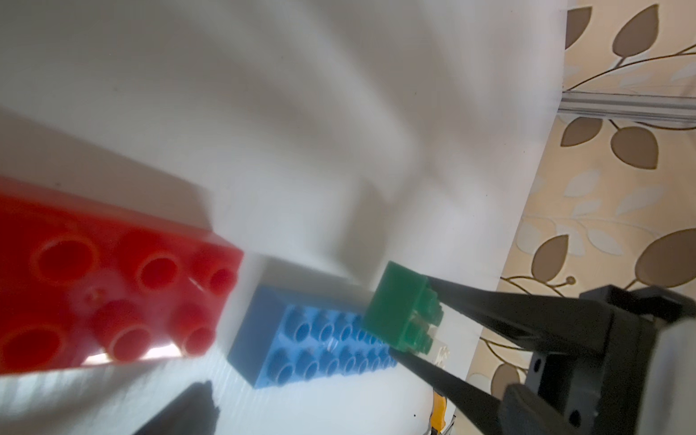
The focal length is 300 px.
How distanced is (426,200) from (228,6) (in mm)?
172

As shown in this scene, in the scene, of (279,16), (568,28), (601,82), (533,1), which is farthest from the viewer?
(601,82)

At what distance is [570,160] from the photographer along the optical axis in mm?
649

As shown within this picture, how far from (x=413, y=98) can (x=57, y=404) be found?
0.19 m

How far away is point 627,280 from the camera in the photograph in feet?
1.82

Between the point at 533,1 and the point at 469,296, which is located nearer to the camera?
the point at 469,296

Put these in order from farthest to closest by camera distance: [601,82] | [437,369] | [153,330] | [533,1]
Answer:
[601,82] > [533,1] > [437,369] > [153,330]

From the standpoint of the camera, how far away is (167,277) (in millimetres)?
72

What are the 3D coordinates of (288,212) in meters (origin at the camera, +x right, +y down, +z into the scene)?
(-0.024, -0.002, 0.125)

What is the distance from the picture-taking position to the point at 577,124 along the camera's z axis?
653 millimetres

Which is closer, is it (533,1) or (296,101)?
(296,101)

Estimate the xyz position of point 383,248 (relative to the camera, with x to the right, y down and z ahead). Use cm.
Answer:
(2.4, 1.9, 19.4)

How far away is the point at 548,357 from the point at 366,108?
141 mm

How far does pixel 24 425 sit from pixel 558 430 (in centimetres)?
13.2

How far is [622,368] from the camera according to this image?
10.8 cm

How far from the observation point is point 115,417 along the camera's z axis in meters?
0.09

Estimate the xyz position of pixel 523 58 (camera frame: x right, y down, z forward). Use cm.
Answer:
(19.6, -16.5, 33.2)

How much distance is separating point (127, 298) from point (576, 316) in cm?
15.9

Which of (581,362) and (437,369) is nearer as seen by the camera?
(581,362)

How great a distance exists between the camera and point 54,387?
0.259 ft

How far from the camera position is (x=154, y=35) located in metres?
0.08

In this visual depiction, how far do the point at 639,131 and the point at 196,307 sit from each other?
2.740 ft

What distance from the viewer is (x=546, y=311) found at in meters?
0.13
